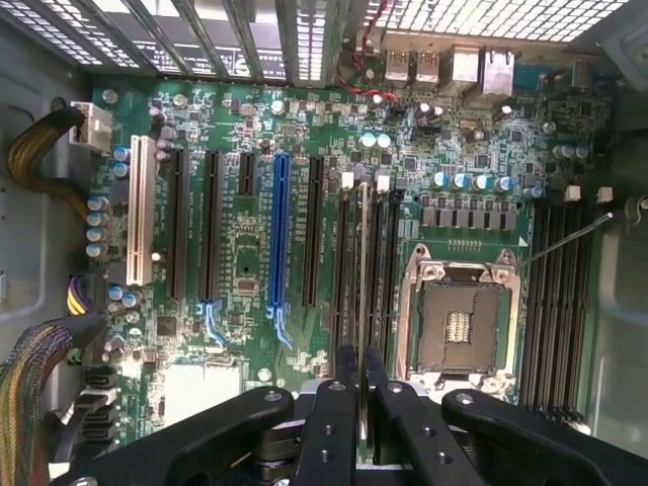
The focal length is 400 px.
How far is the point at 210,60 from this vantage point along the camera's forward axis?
20.8 centimetres

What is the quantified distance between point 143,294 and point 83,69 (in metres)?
0.133

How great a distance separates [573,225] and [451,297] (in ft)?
0.292

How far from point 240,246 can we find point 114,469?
0.174 metres

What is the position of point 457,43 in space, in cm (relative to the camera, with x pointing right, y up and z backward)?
(7.1, 10.9, -21.0)

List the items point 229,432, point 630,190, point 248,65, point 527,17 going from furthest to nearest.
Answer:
point 630,190 → point 248,65 → point 527,17 → point 229,432

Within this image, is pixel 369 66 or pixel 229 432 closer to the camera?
pixel 229 432

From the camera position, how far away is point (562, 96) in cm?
24.0

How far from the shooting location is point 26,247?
0.197 metres

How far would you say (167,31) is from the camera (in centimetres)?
18.1

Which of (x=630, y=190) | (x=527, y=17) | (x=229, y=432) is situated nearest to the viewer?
(x=229, y=432)

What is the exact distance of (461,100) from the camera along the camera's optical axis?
0.243 m

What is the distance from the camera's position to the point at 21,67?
0.186 meters

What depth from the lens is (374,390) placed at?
4.60 inches

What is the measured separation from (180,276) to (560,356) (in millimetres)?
241

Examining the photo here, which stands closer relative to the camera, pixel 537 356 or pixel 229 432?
pixel 229 432

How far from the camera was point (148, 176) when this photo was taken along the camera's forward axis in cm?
22.5

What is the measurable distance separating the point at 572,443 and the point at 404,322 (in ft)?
0.546

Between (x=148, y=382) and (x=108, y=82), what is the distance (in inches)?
7.11

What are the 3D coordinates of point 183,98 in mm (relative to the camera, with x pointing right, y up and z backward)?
(-82, 88, -234)

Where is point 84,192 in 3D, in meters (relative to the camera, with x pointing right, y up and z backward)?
(-0.139, 0.032, -0.230)

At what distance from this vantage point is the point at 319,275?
244mm

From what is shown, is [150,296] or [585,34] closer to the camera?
[585,34]
